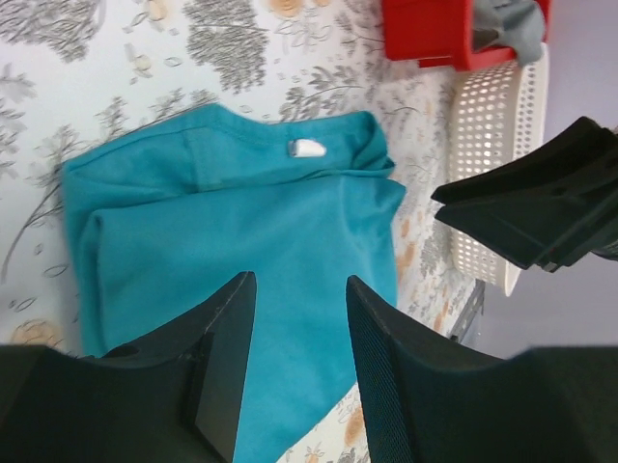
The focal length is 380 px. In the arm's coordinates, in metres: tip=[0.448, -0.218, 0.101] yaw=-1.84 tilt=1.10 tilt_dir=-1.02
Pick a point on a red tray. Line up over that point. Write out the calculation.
Red tray: pixel (428, 31)
Spot straight below the gripper: (201, 259)
Gap right in the image ≈ 0.212 m
Gap up in the image ≈ 0.155 m
Image right, in the arm's axes = (cos(yaw), sin(yaw)) = (cos(-1.84), sin(-1.84)) = (-0.266, -0.964)
Image up, in the arm's axes = (-sin(yaw), cos(yaw)) = (0.964, -0.266)
Move = gap right × image right + gap up × image up = 0.212 × (-0.266, -0.964) + 0.155 × (0.964, -0.266) = (0.093, -0.246) m
New position = tip + move = (0.448, -0.218) + (0.093, -0.246) = (0.541, -0.464) m
Length of the move = √(0.093² + (-0.246)²) = 0.263 m
Lined up before the move (within 0.02 m)? 0.263 ≥ 0.02, so no
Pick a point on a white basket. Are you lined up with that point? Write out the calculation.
White basket: pixel (500, 100)
Spot straight below the gripper: (201, 259)
Gap right in the image ≈ 0.408 m
Gap up in the image ≈ 0.126 m
Image right, in the arm's axes = (cos(yaw), sin(yaw)) = (cos(-1.84), sin(-1.84)) = (-0.266, -0.964)
Image up, in the arm's axes = (-sin(yaw), cos(yaw)) = (0.964, -0.266)
Move = gap right × image right + gap up × image up = 0.408 × (-0.266, -0.964) + 0.126 × (0.964, -0.266) = (0.013, -0.427) m
New position = tip + move = (0.448, -0.218) + (0.013, -0.427) = (0.461, -0.645) m
Length of the move = √(0.013² + (-0.427)²) = 0.427 m
Lined up (within 0.02 m)? 0.427 ≥ 0.02, so no
